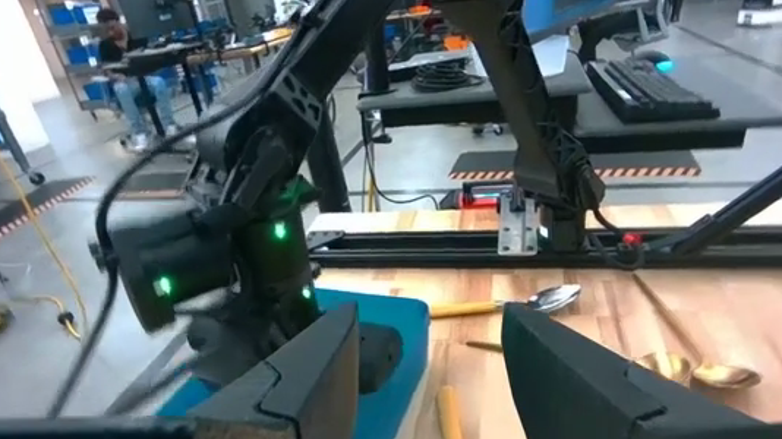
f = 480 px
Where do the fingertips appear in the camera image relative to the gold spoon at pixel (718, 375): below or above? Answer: above
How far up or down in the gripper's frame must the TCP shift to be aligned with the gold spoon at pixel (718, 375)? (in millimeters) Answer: down 197 millimetres
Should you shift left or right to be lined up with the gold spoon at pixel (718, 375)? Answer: right
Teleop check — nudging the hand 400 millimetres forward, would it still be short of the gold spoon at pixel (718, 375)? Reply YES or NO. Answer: NO
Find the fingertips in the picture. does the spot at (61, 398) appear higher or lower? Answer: lower
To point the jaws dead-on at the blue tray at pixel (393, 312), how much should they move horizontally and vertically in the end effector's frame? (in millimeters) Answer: left 8 millimetres, down 186 millimetres
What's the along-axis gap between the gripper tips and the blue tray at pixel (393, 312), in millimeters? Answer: ~343 millimetres
